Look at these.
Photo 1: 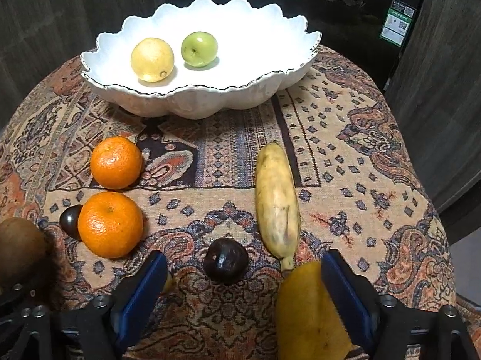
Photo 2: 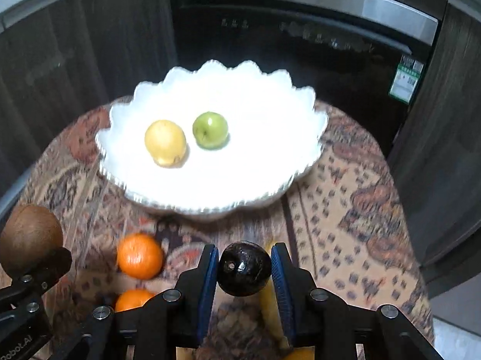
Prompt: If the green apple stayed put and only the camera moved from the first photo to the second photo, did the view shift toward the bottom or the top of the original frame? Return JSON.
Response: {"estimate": "the top"}

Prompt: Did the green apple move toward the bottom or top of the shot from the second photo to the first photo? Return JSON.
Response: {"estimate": "top"}

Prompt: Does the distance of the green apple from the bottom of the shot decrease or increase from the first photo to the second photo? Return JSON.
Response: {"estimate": "decrease"}

